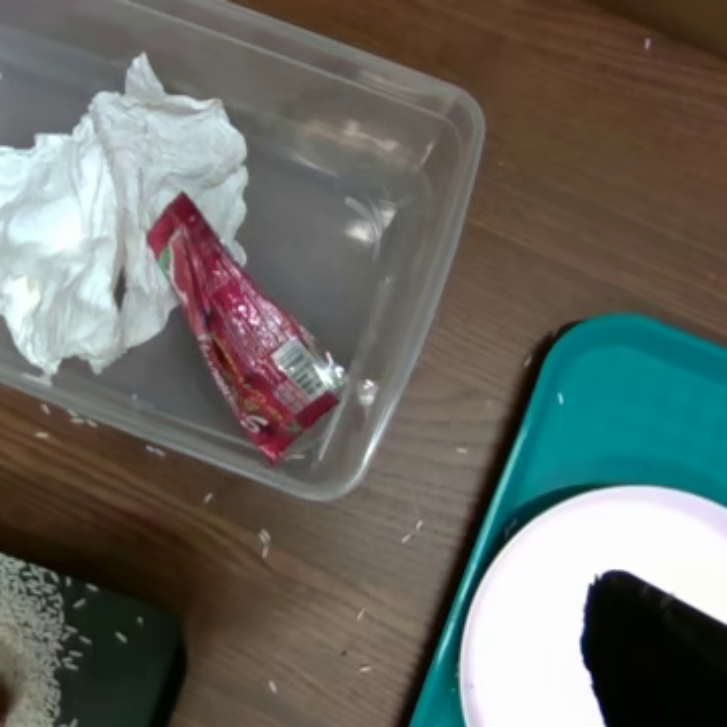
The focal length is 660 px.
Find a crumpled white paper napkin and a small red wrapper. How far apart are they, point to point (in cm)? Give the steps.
Crumpled white paper napkin: at (81, 233), depth: about 34.9 cm
Small red wrapper: at (243, 334), depth: about 33.5 cm
Gap across the image: about 10.3 cm
Depth gap = 34.9 - 33.5 = 1.4 cm
Straight-line distance = sqrt(gap across the image^2 + depth gap^2) = sqrt(10.3^2 + 1.4^2) = 10.4 cm
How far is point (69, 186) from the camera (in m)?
0.35
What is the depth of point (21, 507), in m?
0.35
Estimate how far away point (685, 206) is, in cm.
38.5
